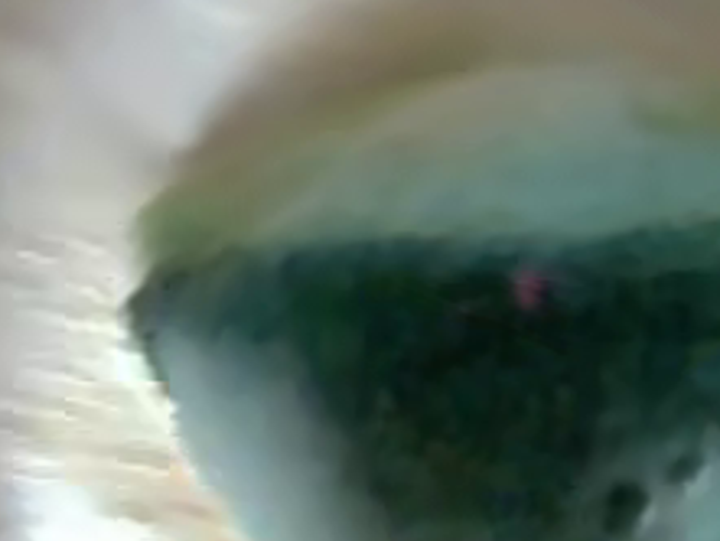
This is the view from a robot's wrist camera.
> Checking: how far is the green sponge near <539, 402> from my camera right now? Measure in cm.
7 cm
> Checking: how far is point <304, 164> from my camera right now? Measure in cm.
8 cm
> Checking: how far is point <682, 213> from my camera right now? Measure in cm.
7 cm
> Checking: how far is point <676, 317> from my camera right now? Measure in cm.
7 cm
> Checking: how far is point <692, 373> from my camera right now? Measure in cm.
7 cm
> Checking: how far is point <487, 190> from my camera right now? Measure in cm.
7 cm
